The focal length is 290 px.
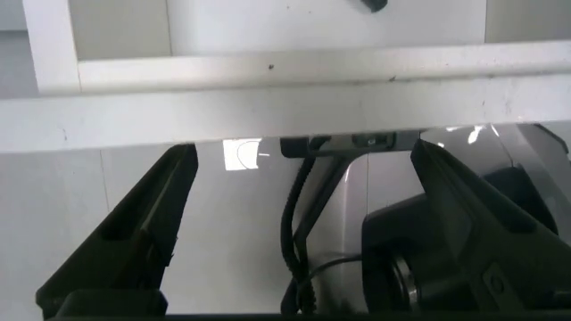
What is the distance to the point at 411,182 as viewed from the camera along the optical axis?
42.4cm

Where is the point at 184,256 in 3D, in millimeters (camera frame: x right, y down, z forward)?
(-216, 202, 632)

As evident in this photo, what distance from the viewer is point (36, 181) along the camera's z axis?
1.981 ft

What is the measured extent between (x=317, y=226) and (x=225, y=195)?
0.24 meters

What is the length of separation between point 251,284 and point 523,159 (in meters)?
0.56

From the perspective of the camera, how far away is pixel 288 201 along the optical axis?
535 millimetres

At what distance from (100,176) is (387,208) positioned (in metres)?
0.56

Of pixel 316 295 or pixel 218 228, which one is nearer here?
pixel 316 295

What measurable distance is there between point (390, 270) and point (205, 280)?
1.277 feet

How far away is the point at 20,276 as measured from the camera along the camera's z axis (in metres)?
0.66

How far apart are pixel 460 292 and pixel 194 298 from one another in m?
0.53

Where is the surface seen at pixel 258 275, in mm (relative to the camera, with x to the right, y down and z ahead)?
(-56, 248, 643)

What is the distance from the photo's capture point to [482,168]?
0.44 m

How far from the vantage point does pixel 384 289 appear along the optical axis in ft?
1.60

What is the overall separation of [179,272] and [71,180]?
0.30 metres

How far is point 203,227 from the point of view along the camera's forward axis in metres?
0.62

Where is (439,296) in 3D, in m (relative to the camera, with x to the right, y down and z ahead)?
(0.253, 0.215, 0.465)

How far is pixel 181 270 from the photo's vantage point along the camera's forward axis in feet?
2.10

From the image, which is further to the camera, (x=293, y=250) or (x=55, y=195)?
(x=55, y=195)

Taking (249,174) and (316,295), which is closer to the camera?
(316,295)

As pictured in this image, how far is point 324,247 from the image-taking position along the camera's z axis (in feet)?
1.45
